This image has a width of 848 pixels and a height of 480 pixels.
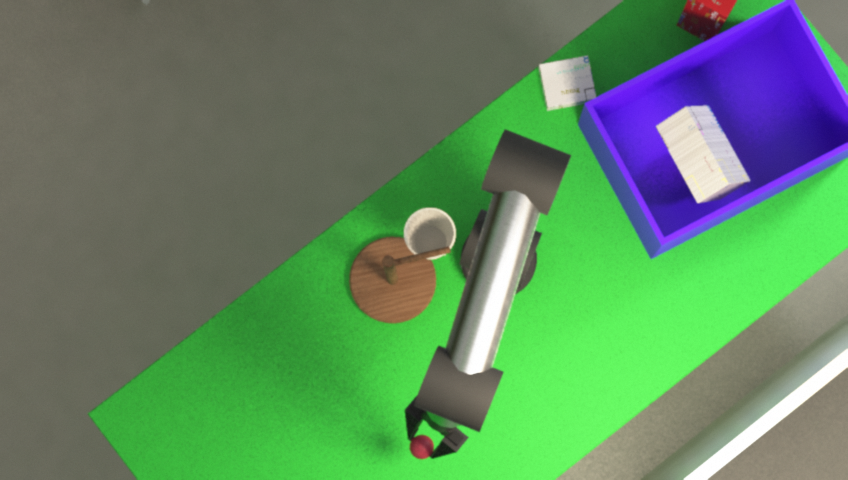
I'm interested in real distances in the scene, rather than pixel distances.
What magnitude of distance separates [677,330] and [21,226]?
142.1 cm

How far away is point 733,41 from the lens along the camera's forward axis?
10.430ft

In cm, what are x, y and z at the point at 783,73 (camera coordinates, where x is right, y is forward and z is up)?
(61.0, 326.2, 28.3)

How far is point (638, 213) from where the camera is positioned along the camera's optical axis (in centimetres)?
311.5

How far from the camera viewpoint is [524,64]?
3917 millimetres

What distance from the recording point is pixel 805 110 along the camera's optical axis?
3253 millimetres

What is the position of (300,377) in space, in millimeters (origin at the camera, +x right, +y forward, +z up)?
(-206, 3203, -229)

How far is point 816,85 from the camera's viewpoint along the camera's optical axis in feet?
10.460

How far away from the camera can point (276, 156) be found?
389.7 centimetres

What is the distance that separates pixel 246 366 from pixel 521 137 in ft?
2.280

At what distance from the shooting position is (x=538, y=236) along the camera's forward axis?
3.050 meters

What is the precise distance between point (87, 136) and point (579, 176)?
3.807ft

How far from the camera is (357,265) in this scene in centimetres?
321.5

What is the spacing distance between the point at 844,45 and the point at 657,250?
1.017m

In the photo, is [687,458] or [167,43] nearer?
[687,458]

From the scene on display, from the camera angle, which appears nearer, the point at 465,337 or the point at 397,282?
the point at 465,337

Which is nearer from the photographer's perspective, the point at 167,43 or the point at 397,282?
the point at 397,282
